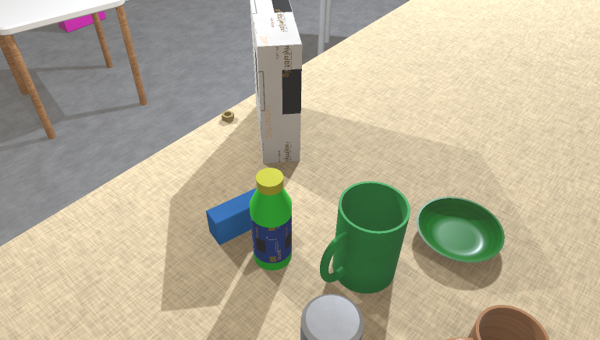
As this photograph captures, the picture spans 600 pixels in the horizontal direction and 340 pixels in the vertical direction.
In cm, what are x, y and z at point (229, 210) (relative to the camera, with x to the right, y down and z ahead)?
(-9.0, 5.2, 60.5)

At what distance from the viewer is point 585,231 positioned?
0.645m

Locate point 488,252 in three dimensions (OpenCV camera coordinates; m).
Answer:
(0.238, 0.104, 0.602)

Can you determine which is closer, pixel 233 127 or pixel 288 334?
pixel 288 334

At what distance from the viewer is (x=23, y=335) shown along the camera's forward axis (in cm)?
52.1

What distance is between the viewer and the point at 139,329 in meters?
0.529

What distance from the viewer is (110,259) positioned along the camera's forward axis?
1.964 ft

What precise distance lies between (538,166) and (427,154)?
0.170 metres

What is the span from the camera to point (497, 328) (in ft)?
1.633

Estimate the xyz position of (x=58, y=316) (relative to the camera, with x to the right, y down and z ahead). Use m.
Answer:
(-0.277, 0.168, 0.539)

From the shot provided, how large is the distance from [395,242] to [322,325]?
0.157 meters

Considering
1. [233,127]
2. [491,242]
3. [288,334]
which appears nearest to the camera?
[288,334]

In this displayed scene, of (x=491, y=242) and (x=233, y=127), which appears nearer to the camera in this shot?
(x=491, y=242)

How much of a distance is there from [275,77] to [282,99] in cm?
3.6

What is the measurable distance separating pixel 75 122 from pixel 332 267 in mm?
1657

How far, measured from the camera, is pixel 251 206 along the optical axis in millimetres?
534

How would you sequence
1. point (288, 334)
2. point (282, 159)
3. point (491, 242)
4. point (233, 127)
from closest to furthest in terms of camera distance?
point (288, 334), point (491, 242), point (282, 159), point (233, 127)

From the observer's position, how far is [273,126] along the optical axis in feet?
2.263

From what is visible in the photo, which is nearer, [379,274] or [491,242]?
[379,274]

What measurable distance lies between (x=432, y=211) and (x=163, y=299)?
369 millimetres

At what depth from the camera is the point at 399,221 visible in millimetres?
551

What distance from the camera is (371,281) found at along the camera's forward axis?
550mm

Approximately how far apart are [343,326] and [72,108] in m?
1.917
